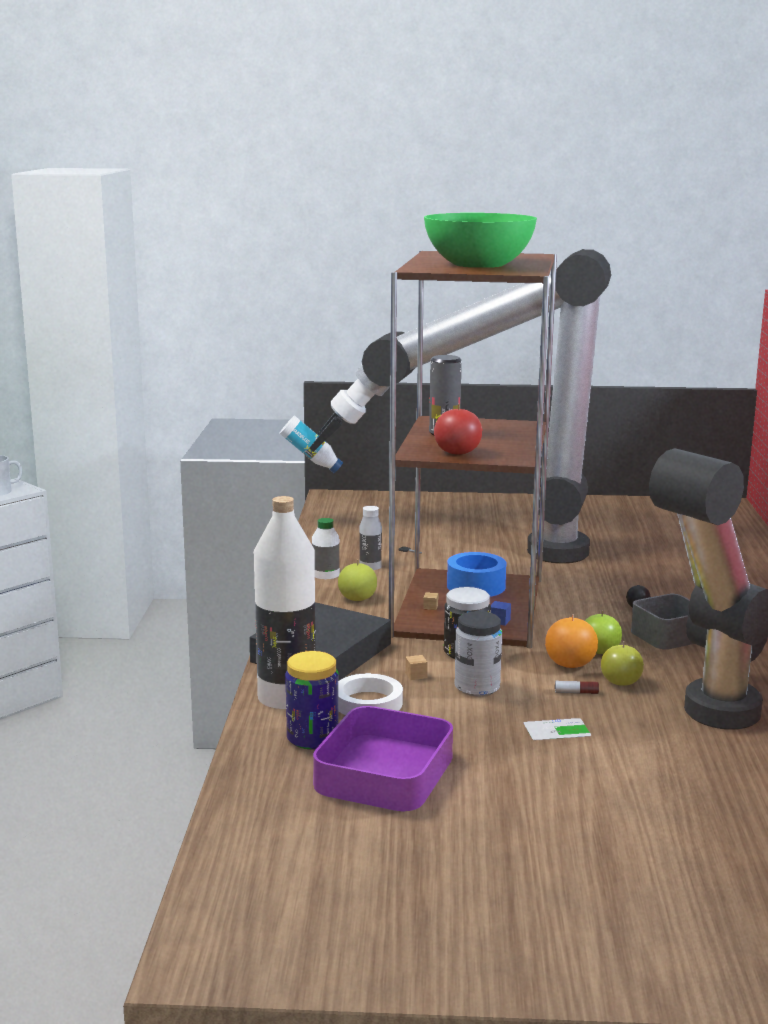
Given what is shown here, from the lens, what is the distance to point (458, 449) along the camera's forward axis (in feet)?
6.574

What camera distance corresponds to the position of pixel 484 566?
90.94 inches

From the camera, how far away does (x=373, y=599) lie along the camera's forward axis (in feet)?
7.391

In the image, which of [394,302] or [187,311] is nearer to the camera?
[394,302]

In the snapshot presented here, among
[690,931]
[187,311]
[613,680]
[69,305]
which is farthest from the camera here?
[187,311]

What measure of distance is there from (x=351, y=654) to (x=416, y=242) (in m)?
2.445

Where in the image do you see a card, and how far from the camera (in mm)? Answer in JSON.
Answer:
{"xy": [557, 729], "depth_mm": 1785}

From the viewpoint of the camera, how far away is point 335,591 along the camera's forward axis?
2.289 m

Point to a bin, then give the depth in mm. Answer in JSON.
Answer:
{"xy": [658, 627], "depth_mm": 2047}

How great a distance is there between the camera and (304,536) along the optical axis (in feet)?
5.900

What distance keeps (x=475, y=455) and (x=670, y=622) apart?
16.54 inches

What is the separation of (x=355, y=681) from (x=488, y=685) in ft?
0.658

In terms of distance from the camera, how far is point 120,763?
11.082ft

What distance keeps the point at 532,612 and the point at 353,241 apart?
2.362 meters

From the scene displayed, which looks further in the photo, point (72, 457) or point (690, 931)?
point (72, 457)

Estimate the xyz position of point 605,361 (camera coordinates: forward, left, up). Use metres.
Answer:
(4.256, -0.756, 0.514)

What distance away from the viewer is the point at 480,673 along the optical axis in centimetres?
186.7

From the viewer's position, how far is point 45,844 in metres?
3.006

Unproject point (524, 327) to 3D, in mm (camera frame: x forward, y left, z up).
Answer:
(4215, -475, 624)
